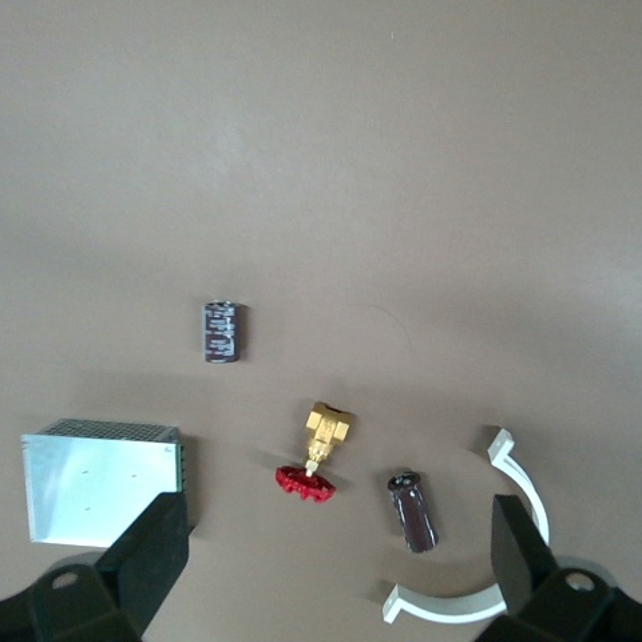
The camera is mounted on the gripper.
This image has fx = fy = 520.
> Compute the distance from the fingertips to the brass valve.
0.264m
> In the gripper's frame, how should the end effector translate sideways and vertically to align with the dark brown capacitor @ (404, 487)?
right: 0.037m, down: 0.096m
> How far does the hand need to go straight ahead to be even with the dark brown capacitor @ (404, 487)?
0.262m
